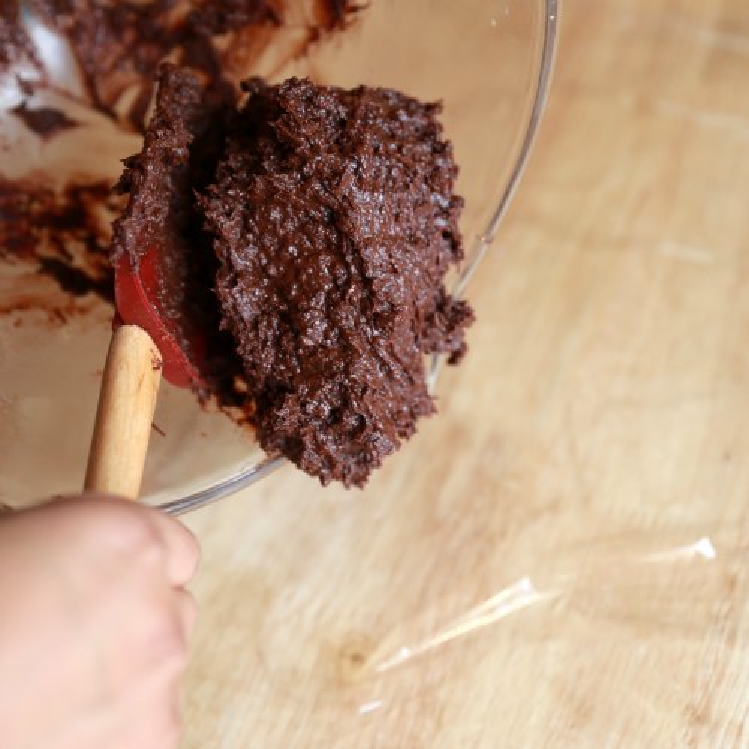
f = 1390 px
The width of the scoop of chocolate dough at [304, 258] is 0.093m.
